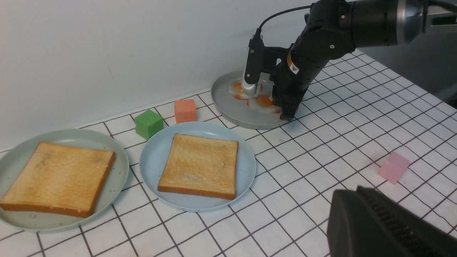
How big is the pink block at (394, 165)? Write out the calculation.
Actual span ~ 4.8 cm
Endpoints: (385, 179), (401, 156)
Span in the image = sqrt((401 - 385)**2 + (179 - 156)**2) = 28 px
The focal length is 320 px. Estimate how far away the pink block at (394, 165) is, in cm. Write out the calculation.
Depth = focal length * actual span / span in the image = 320 * 4.8 / 28 = 54.9 cm
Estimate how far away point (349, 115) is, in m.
0.709
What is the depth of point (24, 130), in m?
0.528
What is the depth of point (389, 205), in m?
0.103
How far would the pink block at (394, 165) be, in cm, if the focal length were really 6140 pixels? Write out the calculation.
Depth = focal length * actual span / span in the image = 6140 * 4.8 / 28 = 1052.6 cm
